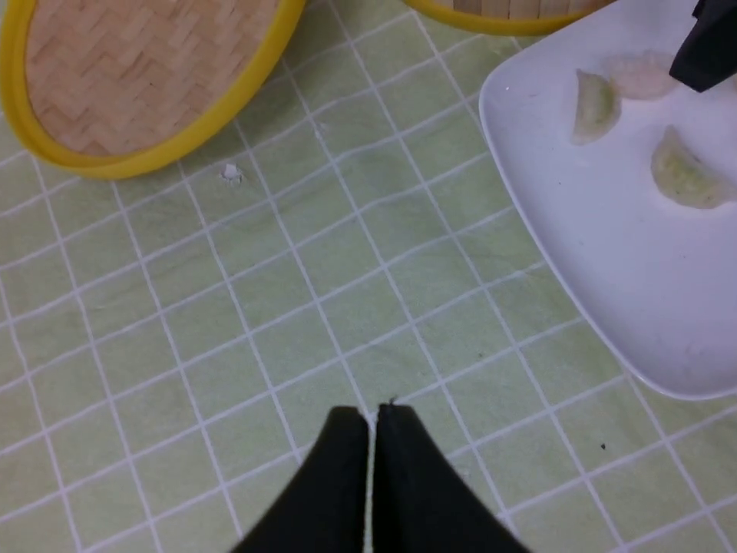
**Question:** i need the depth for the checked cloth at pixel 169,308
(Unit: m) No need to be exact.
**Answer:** About 0.45 m

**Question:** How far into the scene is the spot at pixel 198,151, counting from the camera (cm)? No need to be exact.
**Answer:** About 48 cm

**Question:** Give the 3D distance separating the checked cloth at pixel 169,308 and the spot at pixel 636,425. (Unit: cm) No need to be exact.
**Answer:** About 29 cm

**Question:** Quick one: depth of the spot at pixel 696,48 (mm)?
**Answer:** About 352 mm

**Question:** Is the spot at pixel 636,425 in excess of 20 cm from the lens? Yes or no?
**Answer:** Yes

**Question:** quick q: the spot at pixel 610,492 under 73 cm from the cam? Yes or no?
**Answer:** Yes

